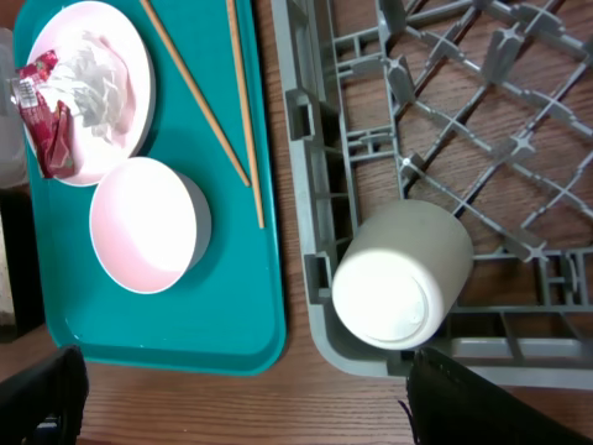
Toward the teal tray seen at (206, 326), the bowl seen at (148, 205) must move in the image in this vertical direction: down.
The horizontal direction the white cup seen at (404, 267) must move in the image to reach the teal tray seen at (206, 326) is left.
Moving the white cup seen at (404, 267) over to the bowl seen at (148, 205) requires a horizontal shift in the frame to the left.
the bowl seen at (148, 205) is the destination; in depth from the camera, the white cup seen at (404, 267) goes farther
